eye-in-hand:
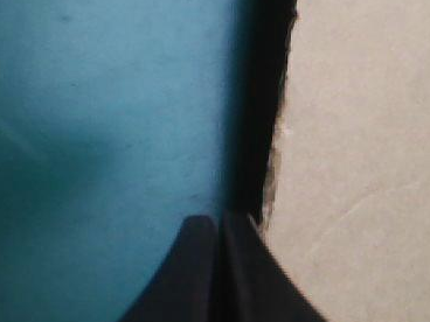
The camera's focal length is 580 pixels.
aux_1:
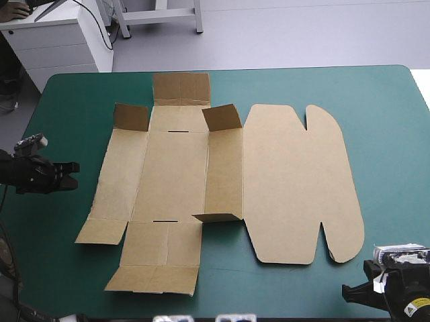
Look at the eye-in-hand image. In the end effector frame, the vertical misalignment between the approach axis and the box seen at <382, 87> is 6 millimeters up.
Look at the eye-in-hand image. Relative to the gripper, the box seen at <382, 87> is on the right.
